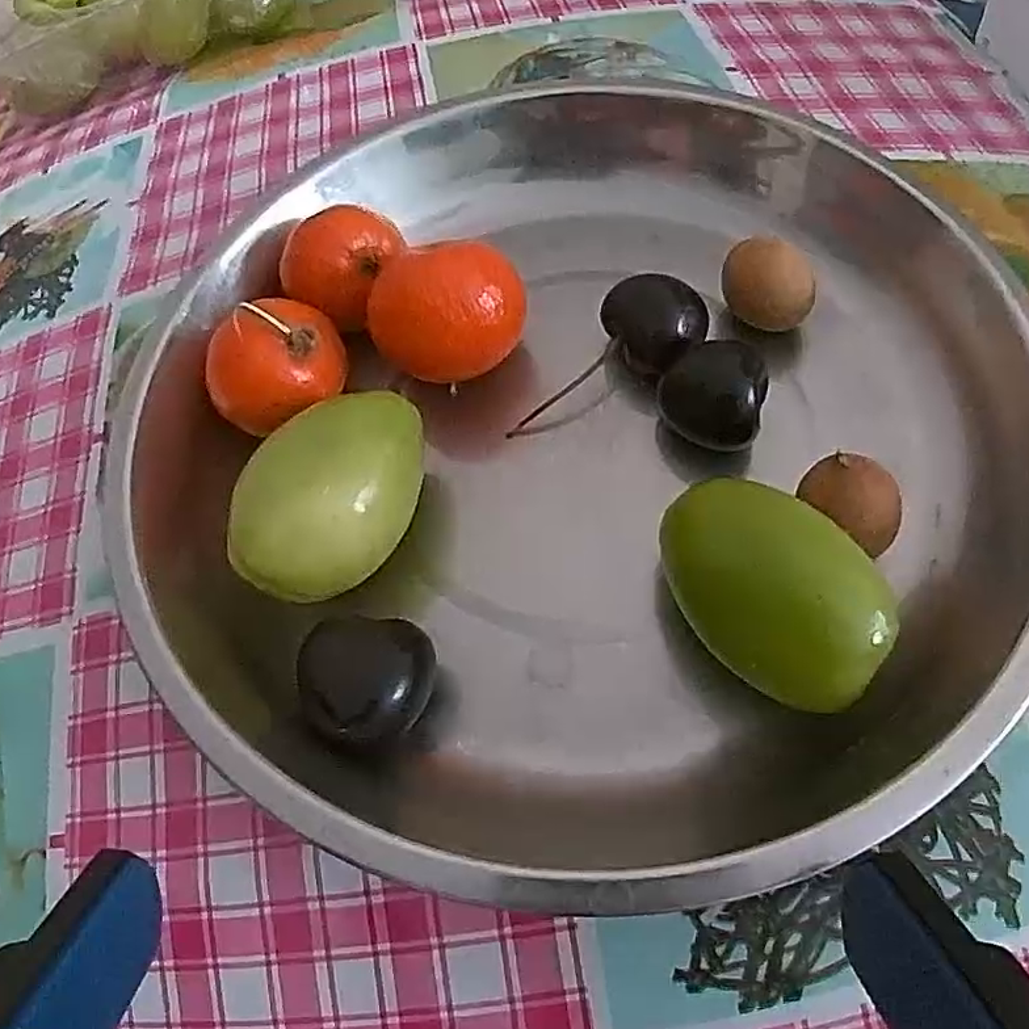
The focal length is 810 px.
[request] Which way in the image would the dark fruit @ (365, 675) need to slide to cover the deeper green oval fruit @ (788, 604), right or left?
[reply] right
[request] A horizontal scan of the image sees the deeper green oval fruit @ (788, 604) before the dark fruit @ (365, 675). At which edge, left or right, does the scan finish?
[reply] left
[request] At the same distance, could all of the dark fruit @ (365, 675) be captured in a frame sized to just contain the metal bowl @ (591, 764)?
[reply] yes
[request] A snug case is made for the dark fruit @ (365, 675) and another for the metal bowl @ (591, 764). Which case should the gripper reach for to store the dark fruit @ (365, 675), the smaller box or the bigger box?
[reply] the smaller box
